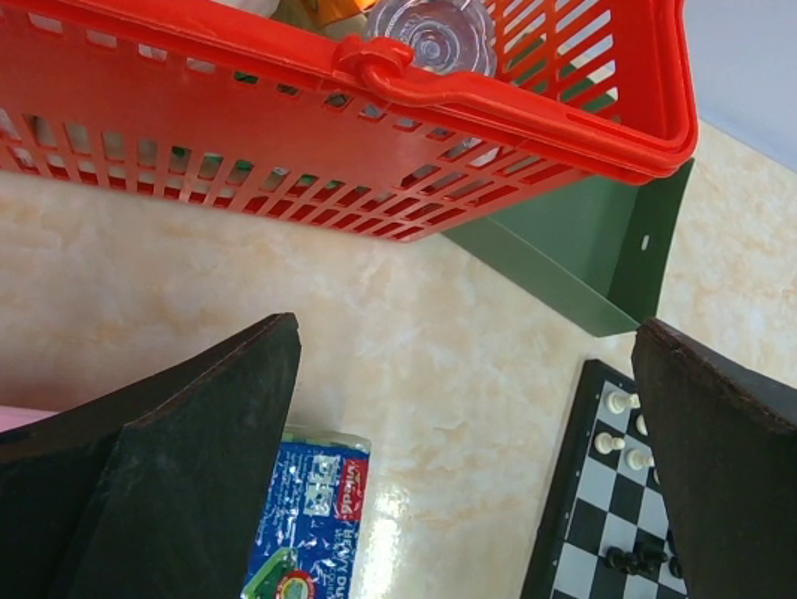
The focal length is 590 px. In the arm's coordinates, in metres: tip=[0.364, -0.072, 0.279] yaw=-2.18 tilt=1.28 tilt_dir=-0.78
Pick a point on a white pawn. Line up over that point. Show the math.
White pawn: pixel (605, 444)
Spot straight below the gripper: (260, 420)
Gap right in the image ≈ 0.260 m
Gap up in the image ≈ -0.008 m
Image right, in the arm's axes = (cos(yaw), sin(yaw)) = (cos(-2.18), sin(-2.18)) = (-0.572, -0.820)
Image up, in the arm's axes = (-sin(yaw), cos(yaw)) = (0.820, -0.572)
Move = gap right × image right + gap up × image up = 0.260 × (-0.572, -0.820) + (-0.008) × (0.820, -0.572) = (-0.155, -0.209) m
Target = tip + move = (0.364, -0.072) + (-0.155, -0.209) = (0.209, -0.281) m
Length of the move = √((-0.155)² + (-0.209)²) = 0.260 m
Lined up to begin with (within 0.02 m)? 0.260 ≥ 0.02, so no
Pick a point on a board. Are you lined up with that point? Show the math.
Board: pixel (605, 504)
Spot straight below the gripper: (260, 420)
Gap right in the image ≈ 0.261 m
Gap up in the image ≈ -0.052 m
Image right, in the arm's axes = (cos(yaw), sin(yaw)) = (cos(-2.18), sin(-2.18)) = (-0.572, -0.820)
Image up, in the arm's axes = (-sin(yaw), cos(yaw)) = (0.820, -0.572)
Move = gap right × image right + gap up × image up = 0.261 × (-0.572, -0.820) + (-0.052) × (0.820, -0.572) = (-0.192, -0.184) m
Target = tip + move = (0.364, -0.072) + (-0.192, -0.184) = (0.172, -0.256) m
Length of the move = √((-0.192)² + (-0.184)²) = 0.266 m
Lined up (within 0.02 m)? 0.266 ≥ 0.02, so no
